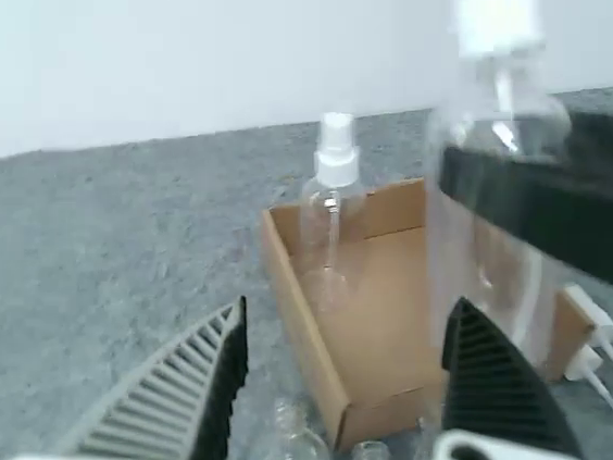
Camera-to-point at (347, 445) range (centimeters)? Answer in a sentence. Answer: Measured from the camera, the point at (347, 445) is 28.2 cm away.
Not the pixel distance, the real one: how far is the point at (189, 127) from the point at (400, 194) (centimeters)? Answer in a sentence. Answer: The 3D distance between the point at (189, 127) and the point at (400, 194) comes to 31.4 cm.
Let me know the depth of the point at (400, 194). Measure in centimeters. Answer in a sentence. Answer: The distance between the lens and the point at (400, 194) is 42.4 cm.
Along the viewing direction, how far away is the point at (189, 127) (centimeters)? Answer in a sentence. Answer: Looking through the camera, the point at (189, 127) is about 61.6 cm away.
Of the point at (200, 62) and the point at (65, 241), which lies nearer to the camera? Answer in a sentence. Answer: Comparing the point at (200, 62) with the point at (65, 241), the nearer to the camera is the point at (65, 241).
